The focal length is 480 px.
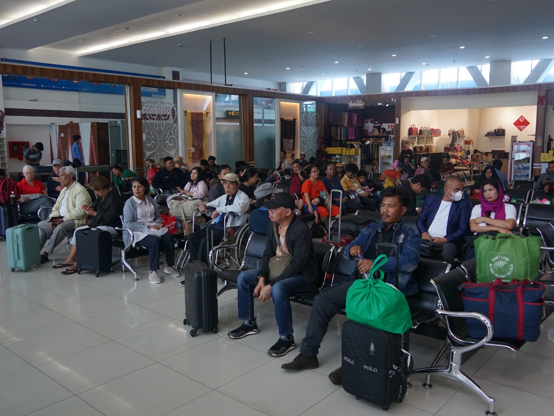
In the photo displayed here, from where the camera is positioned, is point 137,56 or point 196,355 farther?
point 137,56

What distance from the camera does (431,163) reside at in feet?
53.3

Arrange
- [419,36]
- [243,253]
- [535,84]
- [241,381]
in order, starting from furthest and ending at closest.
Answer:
[535,84], [419,36], [243,253], [241,381]

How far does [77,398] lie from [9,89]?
14.7 m

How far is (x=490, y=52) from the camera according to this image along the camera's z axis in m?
13.6

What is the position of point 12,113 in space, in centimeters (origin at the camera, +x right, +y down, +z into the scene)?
(-825, -293, 1523)

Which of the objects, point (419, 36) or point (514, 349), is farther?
point (419, 36)

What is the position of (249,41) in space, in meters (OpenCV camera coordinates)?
(-0.69, -4.22, 12.17)

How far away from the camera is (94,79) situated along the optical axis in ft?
35.1

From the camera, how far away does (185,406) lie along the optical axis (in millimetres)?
2944

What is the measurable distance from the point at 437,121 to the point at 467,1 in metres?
10.1

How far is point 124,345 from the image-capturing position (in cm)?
387

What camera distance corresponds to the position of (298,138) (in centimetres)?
1672

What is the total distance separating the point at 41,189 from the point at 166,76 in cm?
1053

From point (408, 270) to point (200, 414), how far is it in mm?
1654

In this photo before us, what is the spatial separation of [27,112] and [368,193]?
40.1ft

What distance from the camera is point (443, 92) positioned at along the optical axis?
1537 centimetres

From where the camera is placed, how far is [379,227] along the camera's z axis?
3.66 m

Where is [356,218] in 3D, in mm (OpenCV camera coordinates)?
(1018, 139, 6082)

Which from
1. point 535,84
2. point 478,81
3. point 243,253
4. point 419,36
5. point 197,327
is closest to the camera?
point 197,327

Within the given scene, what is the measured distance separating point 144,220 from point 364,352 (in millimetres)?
3794

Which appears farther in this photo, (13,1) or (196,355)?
(13,1)

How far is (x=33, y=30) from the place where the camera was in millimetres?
11468
